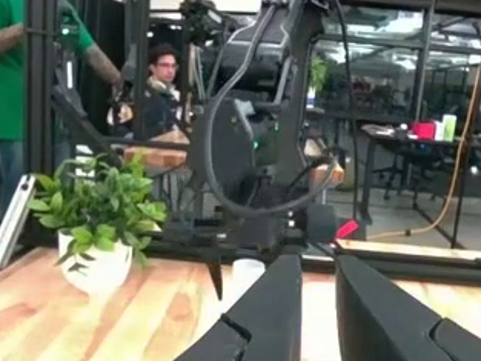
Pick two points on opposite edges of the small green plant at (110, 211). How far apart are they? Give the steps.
Actual size ≈ 14.6 cm
Edge pixels: (37, 218), (163, 206)
Size in the image = √((163 - 37)² + (218 - 206)²) = 127 px
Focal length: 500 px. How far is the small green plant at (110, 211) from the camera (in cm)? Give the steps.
Distance = focal length · actual size / size in the image = 500 · 14.6 / 127 = 57.5 cm
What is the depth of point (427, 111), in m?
4.362
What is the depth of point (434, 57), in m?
4.276
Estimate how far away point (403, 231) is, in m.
3.502
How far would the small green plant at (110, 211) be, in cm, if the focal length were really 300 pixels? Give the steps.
Distance = focal length · actual size / size in the image = 300 · 14.6 / 127 = 34.5 cm
